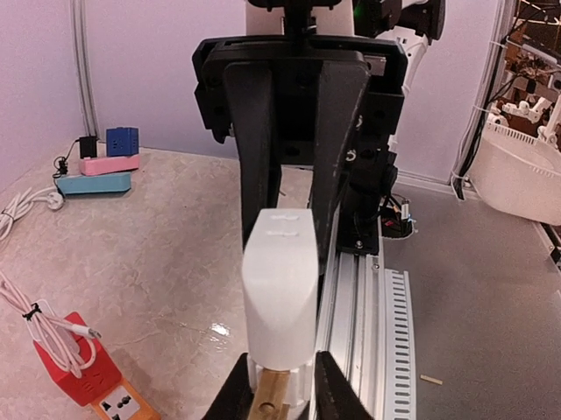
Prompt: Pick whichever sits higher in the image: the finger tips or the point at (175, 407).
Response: In the image, the finger tips appear higher than the point at (175, 407).

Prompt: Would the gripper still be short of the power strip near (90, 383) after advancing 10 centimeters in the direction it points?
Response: no

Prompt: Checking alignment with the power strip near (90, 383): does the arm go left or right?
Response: Compared with the jaws, the power strip near (90, 383) is off to the left.

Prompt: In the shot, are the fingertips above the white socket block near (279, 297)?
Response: No.

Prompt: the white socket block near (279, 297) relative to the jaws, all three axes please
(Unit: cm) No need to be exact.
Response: The displacement from the fingertips to the white socket block near (279, 297) in the end-effector frame is 0 centimeters to the left, 4 centimeters up and 2 centimeters back.

